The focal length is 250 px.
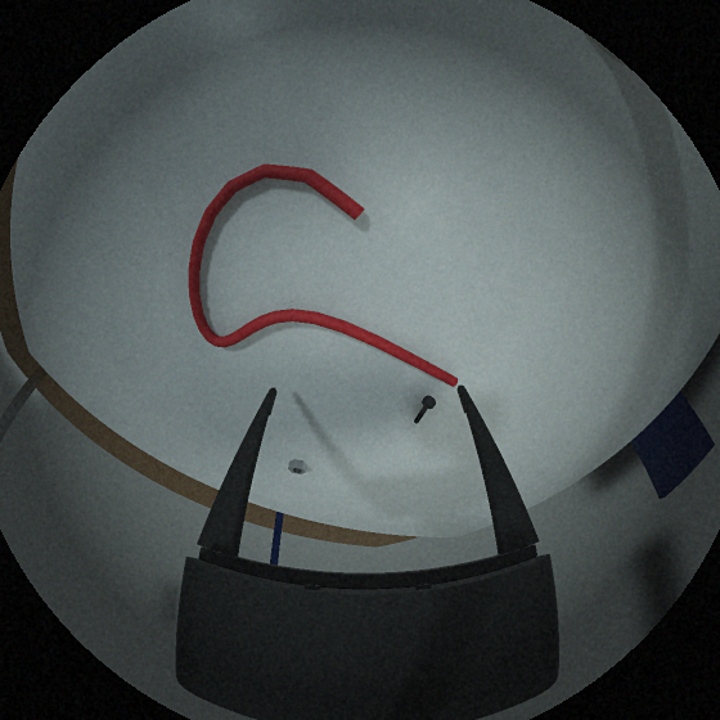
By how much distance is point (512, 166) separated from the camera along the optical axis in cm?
7.7

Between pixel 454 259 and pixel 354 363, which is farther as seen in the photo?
pixel 354 363

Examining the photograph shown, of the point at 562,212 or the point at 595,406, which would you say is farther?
the point at 595,406

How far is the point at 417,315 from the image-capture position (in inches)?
5.14

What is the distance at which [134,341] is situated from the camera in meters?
0.13

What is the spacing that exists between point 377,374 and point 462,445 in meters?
0.13

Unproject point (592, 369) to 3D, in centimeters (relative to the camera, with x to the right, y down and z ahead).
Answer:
(21.9, 0.9, 16.1)

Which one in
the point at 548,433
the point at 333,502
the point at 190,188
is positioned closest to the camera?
the point at 190,188

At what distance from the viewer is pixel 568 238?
96 mm

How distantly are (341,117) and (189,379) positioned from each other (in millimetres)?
192

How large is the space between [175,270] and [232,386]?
9.0 centimetres

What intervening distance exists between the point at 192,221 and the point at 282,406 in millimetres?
137

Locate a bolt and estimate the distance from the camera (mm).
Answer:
[427, 404], 163 mm

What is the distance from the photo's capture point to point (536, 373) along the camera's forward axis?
0.526 feet

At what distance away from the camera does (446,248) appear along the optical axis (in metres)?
0.11

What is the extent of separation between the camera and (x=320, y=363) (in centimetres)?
15.0

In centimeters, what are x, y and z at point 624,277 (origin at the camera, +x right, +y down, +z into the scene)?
(20.3, -6.4, 10.3)

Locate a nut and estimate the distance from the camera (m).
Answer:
(297, 464), 0.220 m

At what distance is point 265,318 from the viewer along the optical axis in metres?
0.12
